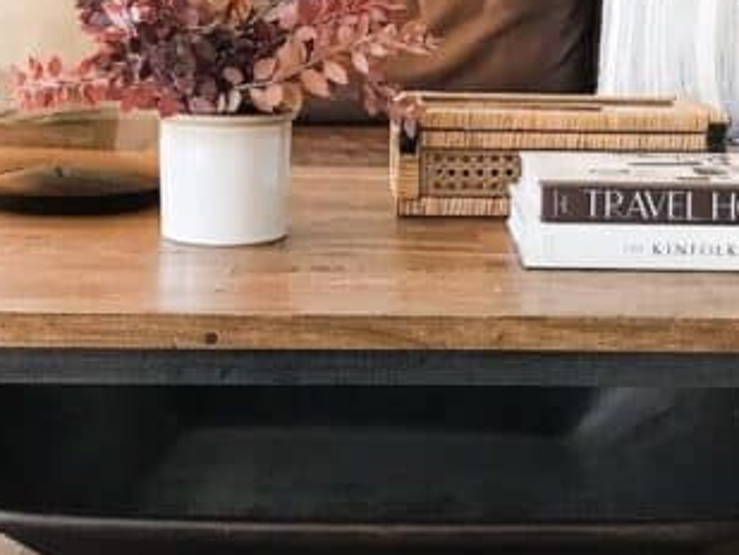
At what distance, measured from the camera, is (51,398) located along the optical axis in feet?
3.81

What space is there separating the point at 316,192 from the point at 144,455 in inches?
11.4

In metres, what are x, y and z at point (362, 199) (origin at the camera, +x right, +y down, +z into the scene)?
(-0.01, -0.07, 1.20)

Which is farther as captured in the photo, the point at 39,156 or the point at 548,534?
the point at 39,156

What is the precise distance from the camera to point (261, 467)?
3.68 ft

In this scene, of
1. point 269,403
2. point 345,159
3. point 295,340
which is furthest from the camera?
point 345,159

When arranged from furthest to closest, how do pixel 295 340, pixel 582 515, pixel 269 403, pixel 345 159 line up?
pixel 345 159 → pixel 269 403 → pixel 582 515 → pixel 295 340

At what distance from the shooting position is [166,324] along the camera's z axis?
31.8 inches

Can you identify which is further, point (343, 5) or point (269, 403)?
point (269, 403)

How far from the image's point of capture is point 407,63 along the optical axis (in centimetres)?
227

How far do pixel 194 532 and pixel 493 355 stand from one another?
24 centimetres

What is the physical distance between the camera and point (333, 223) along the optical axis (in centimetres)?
109

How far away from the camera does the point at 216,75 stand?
960 millimetres

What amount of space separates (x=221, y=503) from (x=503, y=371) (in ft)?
1.09

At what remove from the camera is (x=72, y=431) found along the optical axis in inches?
44.6

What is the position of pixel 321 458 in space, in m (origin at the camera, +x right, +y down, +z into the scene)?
(-0.04, 0.15, 1.14)

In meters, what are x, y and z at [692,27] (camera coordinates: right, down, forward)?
(0.53, -0.41, 2.08)

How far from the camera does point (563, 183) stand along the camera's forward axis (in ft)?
3.04

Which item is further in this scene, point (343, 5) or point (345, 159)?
point (345, 159)

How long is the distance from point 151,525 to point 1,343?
0.55ft

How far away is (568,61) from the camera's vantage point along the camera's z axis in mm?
2282

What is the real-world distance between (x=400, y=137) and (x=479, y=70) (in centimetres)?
121

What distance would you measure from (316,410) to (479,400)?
15cm
